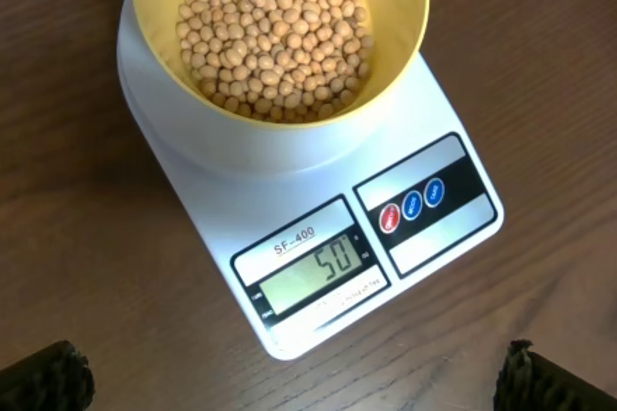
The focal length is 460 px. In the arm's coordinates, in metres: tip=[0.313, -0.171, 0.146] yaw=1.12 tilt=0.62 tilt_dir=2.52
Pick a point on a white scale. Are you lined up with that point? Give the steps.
White scale: pixel (328, 236)
Going straight down, the gripper lands at: (264, 324)
Error right in the picture ≈ 0.032 m
Error up in the picture ≈ 0.044 m
Picture right, in the arm's axes = (cos(yaw), sin(yaw)) = (cos(1.12), sin(1.12)) = (0.436, 0.900)
Picture up, in the arm's axes = (-sin(yaw), cos(yaw)) = (-0.900, 0.436)
Move = error right × picture right + error up × picture up = 0.032 × (0.436, 0.900) + 0.044 × (-0.900, 0.436) = (-0.026, 0.048) m
New position = tip + move = (0.313, -0.171) + (-0.026, 0.048) = (0.287, -0.123) m
Length of the move = √((-0.026)² + 0.048²) = 0.055 m
Lined up (within 0.02 m)? 0.055 ≥ 0.02, so no
